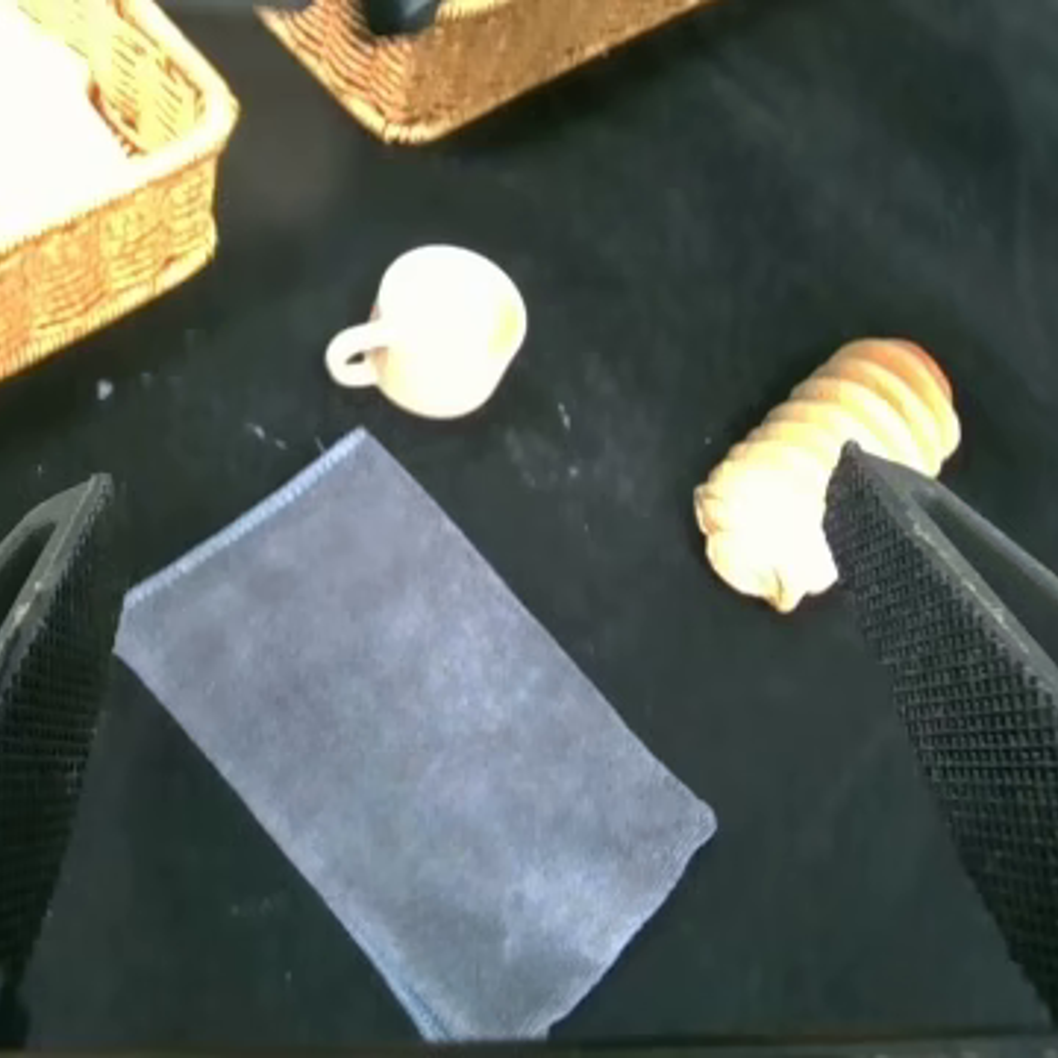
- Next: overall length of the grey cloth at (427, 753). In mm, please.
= 179
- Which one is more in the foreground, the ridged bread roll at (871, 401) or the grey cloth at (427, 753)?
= grey cloth
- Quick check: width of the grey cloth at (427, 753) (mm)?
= 113
